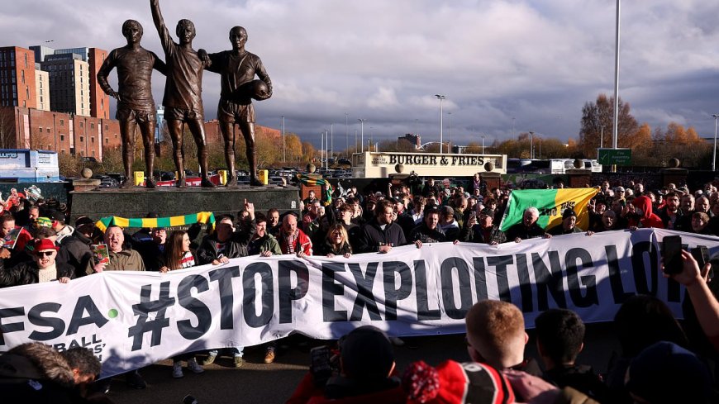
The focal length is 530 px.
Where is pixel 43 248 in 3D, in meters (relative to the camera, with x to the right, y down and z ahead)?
(-2.88, 0.42, 4.80)

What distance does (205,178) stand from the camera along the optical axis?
10742 mm

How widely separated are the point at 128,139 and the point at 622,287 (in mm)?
8464

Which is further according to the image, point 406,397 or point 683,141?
point 683,141

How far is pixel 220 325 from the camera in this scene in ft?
17.4

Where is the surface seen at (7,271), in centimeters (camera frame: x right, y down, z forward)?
(-324, 64, 486)

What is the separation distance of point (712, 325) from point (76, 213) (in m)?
9.53

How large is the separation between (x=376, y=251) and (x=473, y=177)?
58.1ft

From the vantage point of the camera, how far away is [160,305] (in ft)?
16.9

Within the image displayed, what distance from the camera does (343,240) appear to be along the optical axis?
6191mm

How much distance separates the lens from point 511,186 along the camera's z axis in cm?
2206

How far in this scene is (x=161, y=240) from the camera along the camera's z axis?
614 cm

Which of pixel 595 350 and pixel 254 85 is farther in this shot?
pixel 254 85

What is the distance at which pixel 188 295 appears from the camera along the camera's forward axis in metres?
5.29

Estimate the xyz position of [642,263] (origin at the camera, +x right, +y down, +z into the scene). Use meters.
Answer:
(3.35, 0.72, 6.24)

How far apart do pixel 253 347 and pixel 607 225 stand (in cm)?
508

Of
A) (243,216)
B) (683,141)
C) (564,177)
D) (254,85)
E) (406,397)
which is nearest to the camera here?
(406,397)

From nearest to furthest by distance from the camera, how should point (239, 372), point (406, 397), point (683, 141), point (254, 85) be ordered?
point (406, 397) < point (239, 372) < point (254, 85) < point (683, 141)

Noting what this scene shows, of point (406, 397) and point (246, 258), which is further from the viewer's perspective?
point (246, 258)

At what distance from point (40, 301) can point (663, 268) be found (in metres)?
4.97

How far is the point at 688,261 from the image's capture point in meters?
2.92

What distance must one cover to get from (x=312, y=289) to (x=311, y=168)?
1665cm

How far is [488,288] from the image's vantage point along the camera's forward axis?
19.6ft
